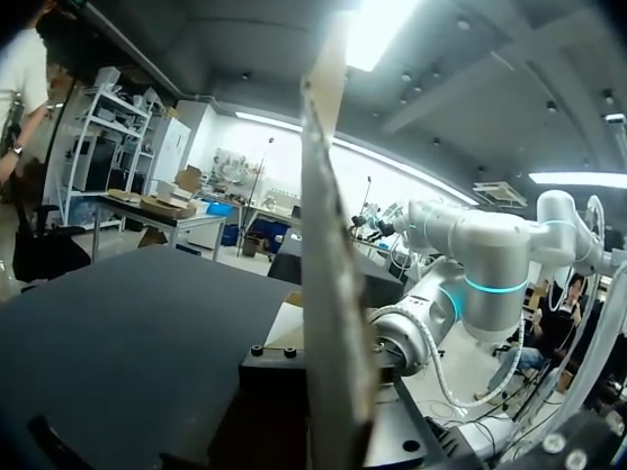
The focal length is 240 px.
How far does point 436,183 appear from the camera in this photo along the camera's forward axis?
193.15 inches

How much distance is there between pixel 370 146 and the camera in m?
4.401

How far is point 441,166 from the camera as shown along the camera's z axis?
4617 millimetres

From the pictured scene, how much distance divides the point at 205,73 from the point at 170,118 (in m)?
1.372

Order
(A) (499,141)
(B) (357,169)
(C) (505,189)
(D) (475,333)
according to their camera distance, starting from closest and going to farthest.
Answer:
1. (D) (475,333)
2. (A) (499,141)
3. (C) (505,189)
4. (B) (357,169)

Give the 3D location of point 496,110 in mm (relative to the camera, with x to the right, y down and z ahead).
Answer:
(2563, -1786, 2237)

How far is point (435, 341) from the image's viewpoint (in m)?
0.271

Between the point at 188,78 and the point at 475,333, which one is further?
the point at 188,78

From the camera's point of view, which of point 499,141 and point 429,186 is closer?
point 499,141

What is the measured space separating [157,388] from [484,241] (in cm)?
45.5

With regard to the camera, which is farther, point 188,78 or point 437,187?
point 437,187

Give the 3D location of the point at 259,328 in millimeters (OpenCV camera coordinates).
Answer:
(-105, 181, 425)

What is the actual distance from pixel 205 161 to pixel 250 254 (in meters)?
2.384

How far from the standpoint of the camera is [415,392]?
50.95 inches

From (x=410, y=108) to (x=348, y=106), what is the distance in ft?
4.945

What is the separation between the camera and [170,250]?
677 mm

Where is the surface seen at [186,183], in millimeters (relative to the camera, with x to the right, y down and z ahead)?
(-832, -341, 1373)

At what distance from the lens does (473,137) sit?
3.303 metres

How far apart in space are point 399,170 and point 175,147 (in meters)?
4.566

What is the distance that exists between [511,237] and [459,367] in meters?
2.324

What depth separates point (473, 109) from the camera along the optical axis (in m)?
2.558

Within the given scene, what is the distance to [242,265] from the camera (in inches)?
125.46

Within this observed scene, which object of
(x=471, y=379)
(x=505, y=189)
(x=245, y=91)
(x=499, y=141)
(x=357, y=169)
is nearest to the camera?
(x=471, y=379)
